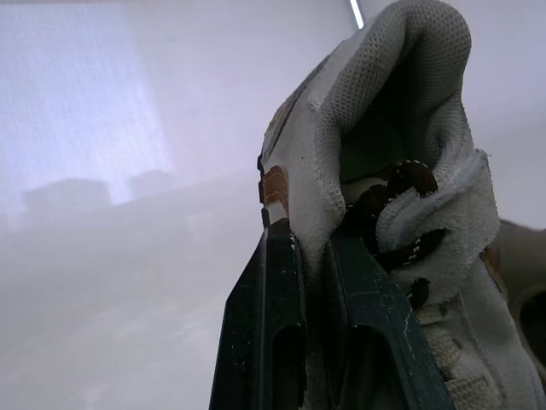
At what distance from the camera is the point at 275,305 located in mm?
64

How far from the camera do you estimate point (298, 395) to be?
64 mm

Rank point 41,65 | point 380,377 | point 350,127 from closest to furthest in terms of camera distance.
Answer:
point 380,377 → point 350,127 → point 41,65

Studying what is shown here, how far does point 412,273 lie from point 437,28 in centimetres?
5.7

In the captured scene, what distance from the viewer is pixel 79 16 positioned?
556mm

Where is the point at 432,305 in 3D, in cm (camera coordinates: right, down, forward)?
(3.9, 2.4, 8.2)

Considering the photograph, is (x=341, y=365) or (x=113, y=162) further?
(x=113, y=162)

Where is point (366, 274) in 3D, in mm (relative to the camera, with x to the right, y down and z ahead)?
(19, 14, 69)

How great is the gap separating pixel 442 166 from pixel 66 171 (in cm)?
59.7

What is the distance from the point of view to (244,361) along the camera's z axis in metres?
0.057

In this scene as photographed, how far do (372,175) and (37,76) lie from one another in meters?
0.624

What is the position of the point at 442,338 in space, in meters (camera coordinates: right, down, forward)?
(0.042, 0.033, 0.083)

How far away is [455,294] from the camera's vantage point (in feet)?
0.265

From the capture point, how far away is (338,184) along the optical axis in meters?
0.079

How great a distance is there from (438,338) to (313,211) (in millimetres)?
45

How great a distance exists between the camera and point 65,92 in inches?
21.27

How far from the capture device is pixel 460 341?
0.086 meters

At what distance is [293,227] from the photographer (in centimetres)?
8.2

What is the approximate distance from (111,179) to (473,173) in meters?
0.583

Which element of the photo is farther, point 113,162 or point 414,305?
point 113,162

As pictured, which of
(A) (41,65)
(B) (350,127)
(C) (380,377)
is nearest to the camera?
(C) (380,377)
